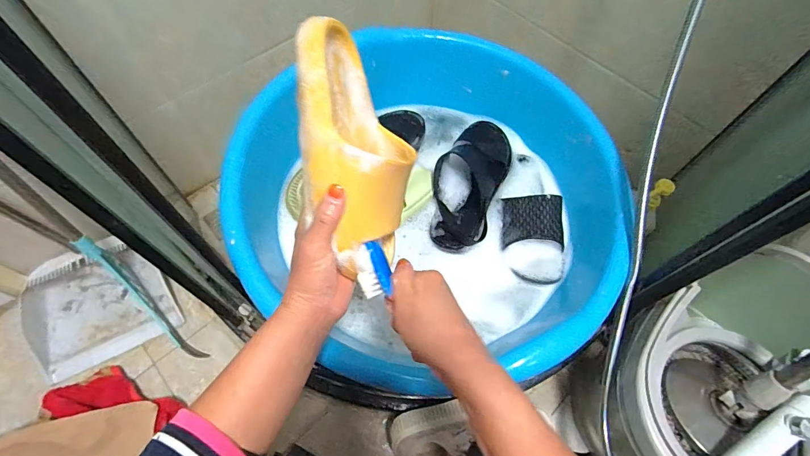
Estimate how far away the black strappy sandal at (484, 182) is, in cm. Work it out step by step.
Edges: (489, 121), (442, 248)
Actual size: about 23.1 cm
Size in the image = sqrt((489 - 442)^2 + (248 - 121)^2) = 135 px
Focal length: about 390 px
Depth = focal length * actual size / size in the image = 390 * 23.1 / 135 = 66.7 cm
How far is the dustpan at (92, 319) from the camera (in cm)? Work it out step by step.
Edges: (23, 336), (160, 271)
Actual size: about 30.8 cm
Size in the image = sqrt((160 - 23)^2 + (336 - 271)^2) = 152 px
Depth = focal length * actual size / size in the image = 390 * 30.8 / 152 = 79.0 cm
